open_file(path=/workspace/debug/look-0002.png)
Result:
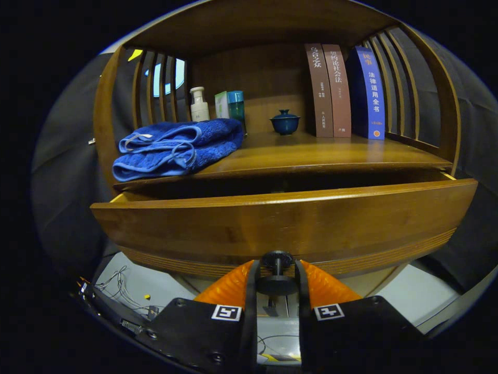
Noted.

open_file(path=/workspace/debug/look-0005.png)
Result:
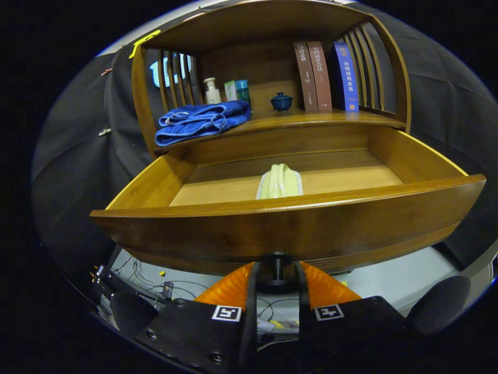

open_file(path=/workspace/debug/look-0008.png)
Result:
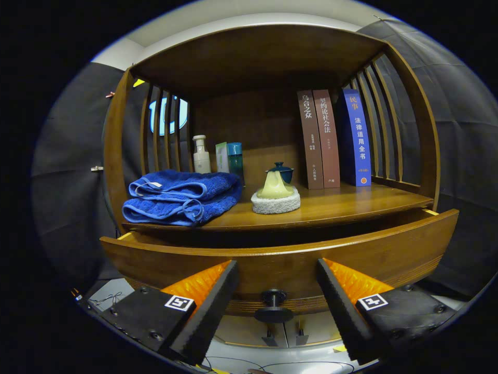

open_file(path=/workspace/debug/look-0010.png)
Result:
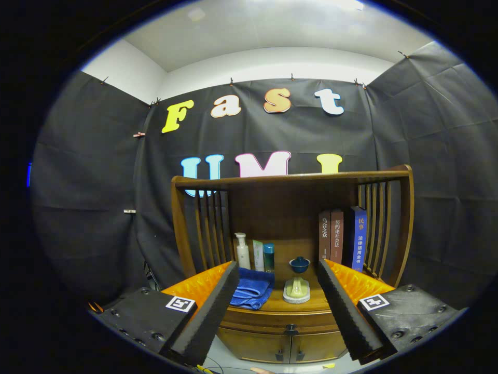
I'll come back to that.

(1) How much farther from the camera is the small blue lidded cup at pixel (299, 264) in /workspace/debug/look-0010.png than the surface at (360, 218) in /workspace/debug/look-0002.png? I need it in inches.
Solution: 16.1 in
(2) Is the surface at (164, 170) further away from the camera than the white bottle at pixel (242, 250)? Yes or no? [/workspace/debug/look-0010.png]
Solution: yes
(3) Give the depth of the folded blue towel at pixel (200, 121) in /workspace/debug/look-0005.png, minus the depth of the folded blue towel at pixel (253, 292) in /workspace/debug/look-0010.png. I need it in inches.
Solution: -2.8 in
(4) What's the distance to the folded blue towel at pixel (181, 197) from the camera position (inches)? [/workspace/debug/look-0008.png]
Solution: ~9.0 in
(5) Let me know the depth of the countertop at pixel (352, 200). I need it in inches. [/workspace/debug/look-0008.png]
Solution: ~8.9 in
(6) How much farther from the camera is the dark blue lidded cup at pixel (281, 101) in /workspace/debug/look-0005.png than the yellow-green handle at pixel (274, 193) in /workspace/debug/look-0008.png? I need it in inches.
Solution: 7.8 in
